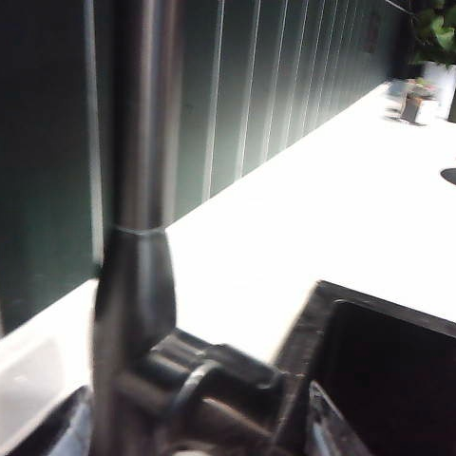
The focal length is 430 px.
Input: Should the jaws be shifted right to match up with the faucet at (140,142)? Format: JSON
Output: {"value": false}
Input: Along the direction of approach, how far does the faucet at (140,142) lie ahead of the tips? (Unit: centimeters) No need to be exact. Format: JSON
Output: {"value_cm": 9}
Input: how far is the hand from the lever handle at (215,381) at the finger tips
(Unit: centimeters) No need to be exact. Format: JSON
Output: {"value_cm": 8}
